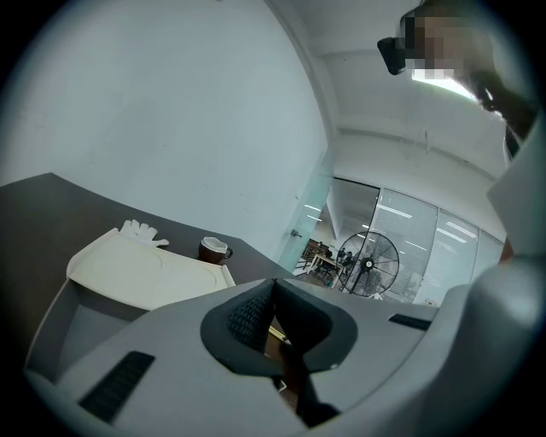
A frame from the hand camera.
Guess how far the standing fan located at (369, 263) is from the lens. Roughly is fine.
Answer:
138 centimeters
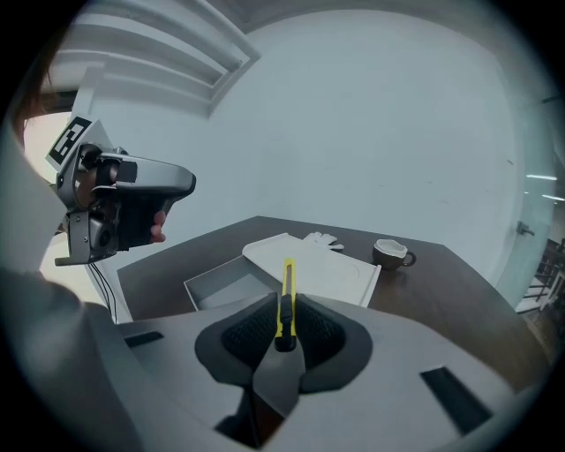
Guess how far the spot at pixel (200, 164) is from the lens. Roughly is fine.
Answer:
101 centimeters
